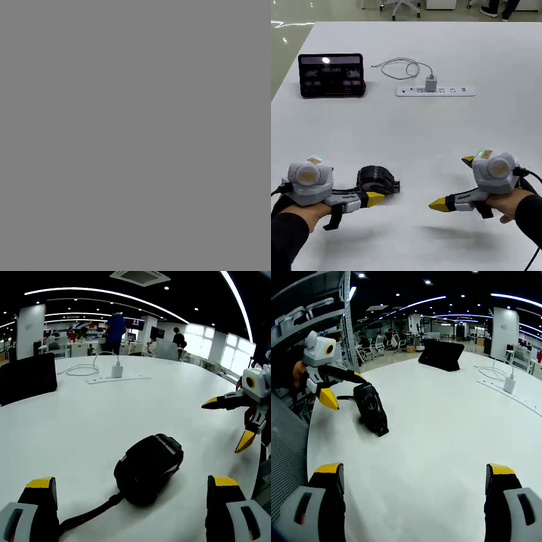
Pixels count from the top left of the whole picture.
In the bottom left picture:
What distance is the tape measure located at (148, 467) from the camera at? I'd say 4.4 inches.
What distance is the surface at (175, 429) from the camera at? I'd say 11.3 inches.
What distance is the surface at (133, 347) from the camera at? I'd say 152.3 inches.
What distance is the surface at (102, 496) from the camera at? I'd say 5.4 inches.
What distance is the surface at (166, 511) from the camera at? I'd say 5.0 inches.
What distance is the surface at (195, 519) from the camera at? I'd say 4.3 inches.
